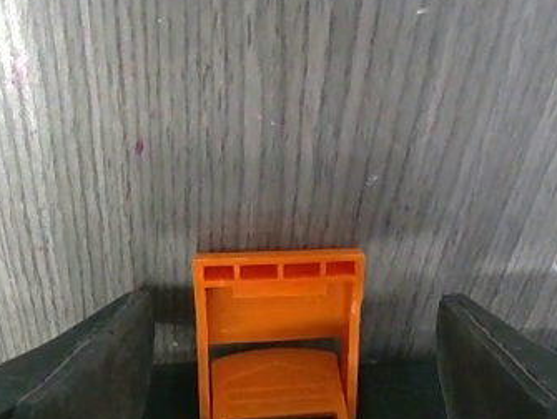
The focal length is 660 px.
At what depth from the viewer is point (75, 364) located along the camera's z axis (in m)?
0.098

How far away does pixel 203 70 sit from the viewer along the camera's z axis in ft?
0.383

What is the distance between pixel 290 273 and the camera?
14.0 centimetres

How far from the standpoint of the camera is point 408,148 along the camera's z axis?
13.1 cm

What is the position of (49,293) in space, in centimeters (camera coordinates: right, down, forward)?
(-5.1, 1.9, 14.7)

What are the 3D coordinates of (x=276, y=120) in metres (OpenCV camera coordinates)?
(0.000, -0.017, 0.124)

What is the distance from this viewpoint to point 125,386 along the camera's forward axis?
0.124 metres

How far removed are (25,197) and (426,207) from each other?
0.271ft

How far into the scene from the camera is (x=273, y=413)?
0.473ft

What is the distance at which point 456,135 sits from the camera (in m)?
0.130

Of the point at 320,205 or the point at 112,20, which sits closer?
the point at 112,20

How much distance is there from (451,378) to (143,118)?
78 millimetres

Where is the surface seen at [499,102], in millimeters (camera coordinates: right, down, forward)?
(43, -21, 126)

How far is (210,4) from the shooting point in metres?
0.109

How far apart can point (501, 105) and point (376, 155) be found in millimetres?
26

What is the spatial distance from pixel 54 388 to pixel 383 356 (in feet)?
0.336

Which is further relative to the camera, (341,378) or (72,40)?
(341,378)

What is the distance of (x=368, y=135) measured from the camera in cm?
12.8

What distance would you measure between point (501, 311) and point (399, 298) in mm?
29

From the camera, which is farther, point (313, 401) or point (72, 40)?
point (313, 401)
